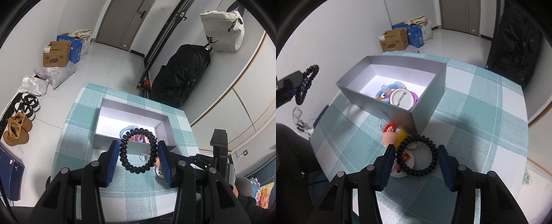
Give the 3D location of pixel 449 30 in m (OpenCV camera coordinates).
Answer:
(0.685, -1.849, 1.563)

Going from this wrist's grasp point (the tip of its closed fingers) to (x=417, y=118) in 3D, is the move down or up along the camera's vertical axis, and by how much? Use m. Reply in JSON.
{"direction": "up", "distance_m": 0.038}

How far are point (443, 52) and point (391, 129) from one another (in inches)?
49.44

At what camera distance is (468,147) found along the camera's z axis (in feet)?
0.419

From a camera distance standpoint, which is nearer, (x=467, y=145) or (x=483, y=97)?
(x=467, y=145)

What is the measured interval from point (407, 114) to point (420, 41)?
1.419 metres

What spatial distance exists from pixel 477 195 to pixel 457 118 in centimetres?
11.7

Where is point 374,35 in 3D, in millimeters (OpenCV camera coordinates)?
(-454, -900, 806)

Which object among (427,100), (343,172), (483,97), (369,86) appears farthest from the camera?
(369,86)

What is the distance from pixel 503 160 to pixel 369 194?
0.163 m

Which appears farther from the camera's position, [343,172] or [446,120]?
[446,120]

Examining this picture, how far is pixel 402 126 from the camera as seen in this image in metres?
0.135

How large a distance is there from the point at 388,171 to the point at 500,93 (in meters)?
0.234

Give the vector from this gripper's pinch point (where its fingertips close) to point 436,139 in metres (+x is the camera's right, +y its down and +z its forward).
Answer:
(0.026, -0.010, 0.013)

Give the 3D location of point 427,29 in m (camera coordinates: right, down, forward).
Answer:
(0.146, -1.224, 1.056)

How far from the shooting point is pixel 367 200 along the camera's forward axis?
0.044 meters

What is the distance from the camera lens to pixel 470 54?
993 millimetres

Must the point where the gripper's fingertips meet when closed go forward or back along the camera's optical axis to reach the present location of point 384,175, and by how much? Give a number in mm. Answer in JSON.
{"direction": "back", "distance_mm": 55}

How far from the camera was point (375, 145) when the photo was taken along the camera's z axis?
14.9 centimetres

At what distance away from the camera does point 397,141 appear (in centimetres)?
12.9

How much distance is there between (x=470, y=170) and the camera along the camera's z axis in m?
0.068

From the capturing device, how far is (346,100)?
21.3 centimetres

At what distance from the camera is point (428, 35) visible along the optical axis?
45.16 inches

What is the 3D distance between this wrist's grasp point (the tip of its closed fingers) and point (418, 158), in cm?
1.5

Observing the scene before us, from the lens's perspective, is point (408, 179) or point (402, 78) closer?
point (408, 179)

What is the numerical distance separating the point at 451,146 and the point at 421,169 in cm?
5.0

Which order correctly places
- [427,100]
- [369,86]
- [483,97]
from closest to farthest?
1. [427,100]
2. [483,97]
3. [369,86]
